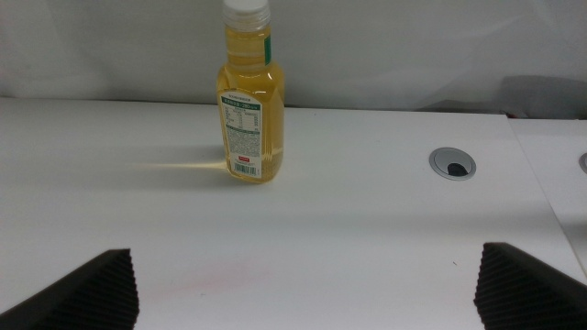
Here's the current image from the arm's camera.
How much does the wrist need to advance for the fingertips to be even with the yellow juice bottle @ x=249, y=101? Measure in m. 0.285 meters.
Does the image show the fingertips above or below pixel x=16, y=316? Above.
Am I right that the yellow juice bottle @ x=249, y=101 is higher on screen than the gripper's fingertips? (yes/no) Yes.
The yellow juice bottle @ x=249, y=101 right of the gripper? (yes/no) No.
